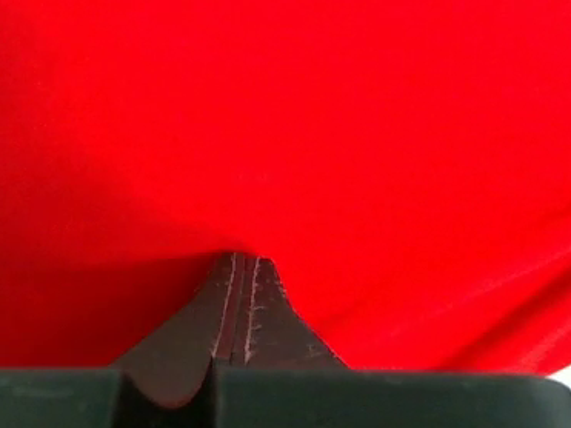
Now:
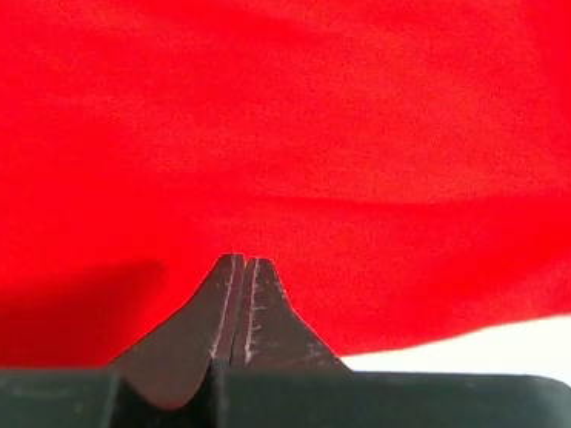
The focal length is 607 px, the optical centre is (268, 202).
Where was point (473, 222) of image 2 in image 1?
hidden
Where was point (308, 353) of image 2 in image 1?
on the gripper
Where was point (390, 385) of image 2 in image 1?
on the gripper
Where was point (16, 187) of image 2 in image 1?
out of view
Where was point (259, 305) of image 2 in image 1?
on the gripper
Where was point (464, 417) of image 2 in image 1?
on the gripper
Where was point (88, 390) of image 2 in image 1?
on the gripper
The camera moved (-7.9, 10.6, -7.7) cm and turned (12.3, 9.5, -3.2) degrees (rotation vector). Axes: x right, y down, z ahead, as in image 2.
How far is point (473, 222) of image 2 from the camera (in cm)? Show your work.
Match in image 1: hidden, so can't triangulate
Depth by eye ≈ 26.7 cm
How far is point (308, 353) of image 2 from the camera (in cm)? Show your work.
Match in image 1: it moves with the camera, so can't triangulate
Depth by eye ≈ 8.7 cm
